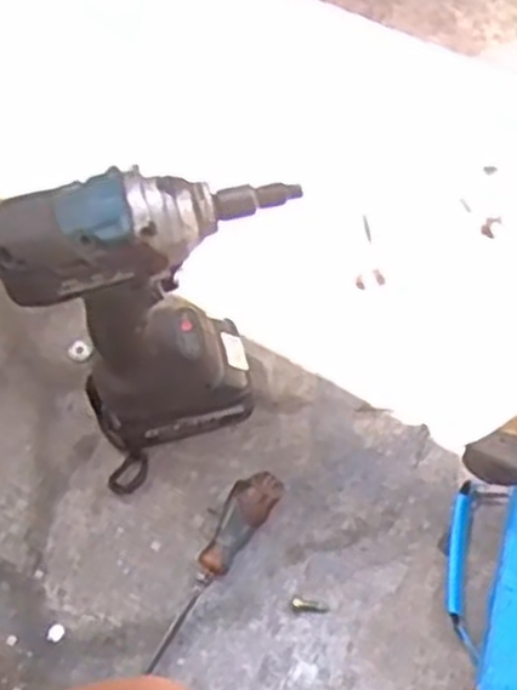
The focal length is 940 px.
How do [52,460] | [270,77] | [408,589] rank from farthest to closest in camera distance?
[270,77] → [52,460] → [408,589]

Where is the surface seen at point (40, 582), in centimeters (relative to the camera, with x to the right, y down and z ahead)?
(-16.1, 17.6, 68.5)

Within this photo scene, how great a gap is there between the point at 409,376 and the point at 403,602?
19.0cm

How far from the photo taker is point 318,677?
24.88 inches

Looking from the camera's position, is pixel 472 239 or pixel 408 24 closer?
pixel 472 239

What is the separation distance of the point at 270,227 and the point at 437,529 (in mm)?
273

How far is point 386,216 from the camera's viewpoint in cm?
78.8

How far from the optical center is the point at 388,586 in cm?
65.9

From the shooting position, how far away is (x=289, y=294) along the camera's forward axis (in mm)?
765

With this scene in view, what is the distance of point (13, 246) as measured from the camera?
1.733 feet

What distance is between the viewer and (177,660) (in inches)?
25.46

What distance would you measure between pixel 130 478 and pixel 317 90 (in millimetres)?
386

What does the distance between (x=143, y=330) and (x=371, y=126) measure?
32.1 centimetres

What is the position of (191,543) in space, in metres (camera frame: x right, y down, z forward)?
(-0.051, 0.149, 0.693)

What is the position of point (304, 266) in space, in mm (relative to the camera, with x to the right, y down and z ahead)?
(37, -62, 771)

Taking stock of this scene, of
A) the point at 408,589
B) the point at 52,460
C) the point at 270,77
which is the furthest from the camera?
the point at 270,77

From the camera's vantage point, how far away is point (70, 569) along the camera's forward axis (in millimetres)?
691

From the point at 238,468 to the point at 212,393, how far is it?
7.4cm

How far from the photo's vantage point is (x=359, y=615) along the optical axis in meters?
0.651

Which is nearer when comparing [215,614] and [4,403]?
[215,614]

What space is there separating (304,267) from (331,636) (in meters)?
0.295

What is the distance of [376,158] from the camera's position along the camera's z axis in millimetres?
820

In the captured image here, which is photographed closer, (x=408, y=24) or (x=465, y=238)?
(x=465, y=238)
